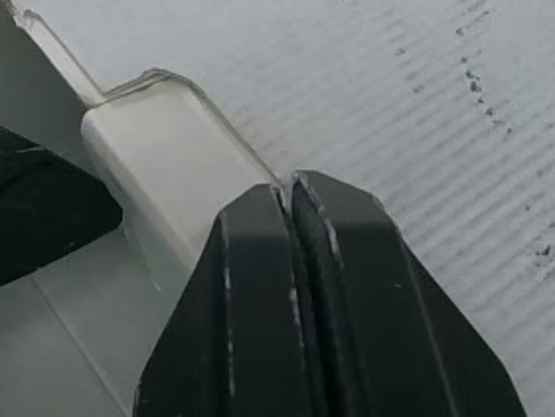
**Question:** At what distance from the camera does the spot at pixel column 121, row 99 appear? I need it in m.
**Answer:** Approximately 0.107 meters.

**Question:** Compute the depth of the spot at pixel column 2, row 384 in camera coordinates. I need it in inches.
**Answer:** Estimated at 6.3 inches.

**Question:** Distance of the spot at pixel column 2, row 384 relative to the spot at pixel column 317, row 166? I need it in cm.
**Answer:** Approximately 9.4 centimeters.

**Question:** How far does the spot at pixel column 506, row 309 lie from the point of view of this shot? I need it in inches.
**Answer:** Depth: 3.8 inches.

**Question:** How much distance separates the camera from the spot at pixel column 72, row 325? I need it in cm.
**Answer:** It's 17.1 centimeters away.

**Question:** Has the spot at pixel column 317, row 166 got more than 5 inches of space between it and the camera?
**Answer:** No

